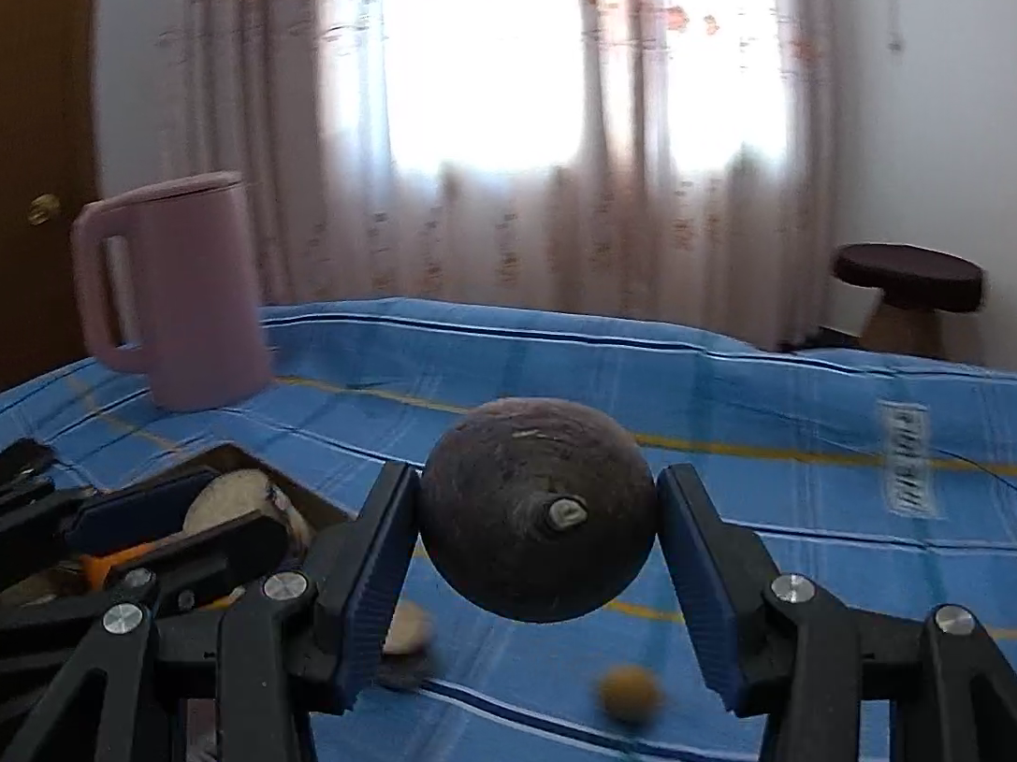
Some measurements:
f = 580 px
Which direction should a lid resting on the pink kettle at 202,355 be shifted in the image to cover the round dark brown fruit at 535,499 instead, right or left?
Answer: right
Is it correct to say that the round dark brown fruit at 535,499 sits nearer to the camera than the pink kettle at 202,355?
Answer: yes
For a narrow frame that holds only half the photo, left or right, which half should go in so the pink kettle at 202,355 is included?
Answer: left
If this scene were split into depth-ordered layers for compositing, would the layer for the pink kettle at 202,355 sit below the layer for the round dark brown fruit at 535,499?
Answer: yes
